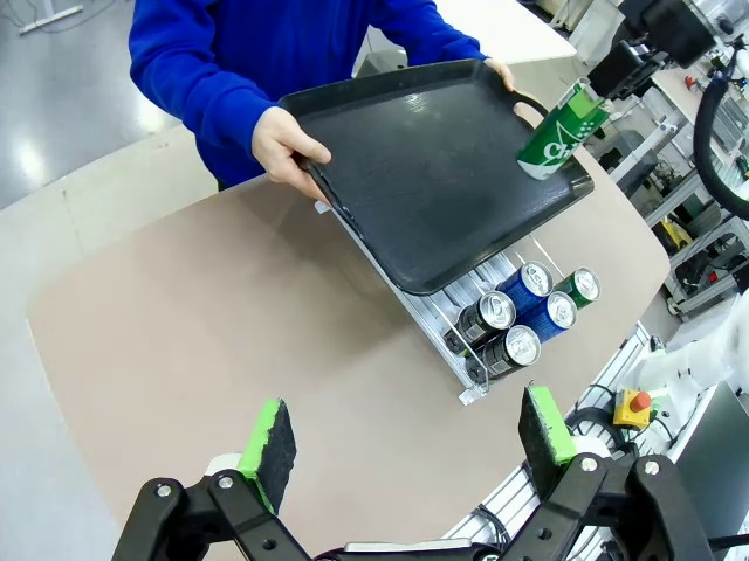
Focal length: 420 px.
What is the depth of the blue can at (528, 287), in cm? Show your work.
Physical span ≈ 5.1 cm
Endpoints: (515, 271), (540, 301)
Span in the image = √((540 - 515)² + (301 - 271)²) = 39 px
Distance from the camera = focal length × physical span / span in the image = 420 × 5.1 / 39 = 54.9 cm
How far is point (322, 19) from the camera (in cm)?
58.4
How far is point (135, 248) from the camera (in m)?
0.545
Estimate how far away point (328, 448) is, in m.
0.511
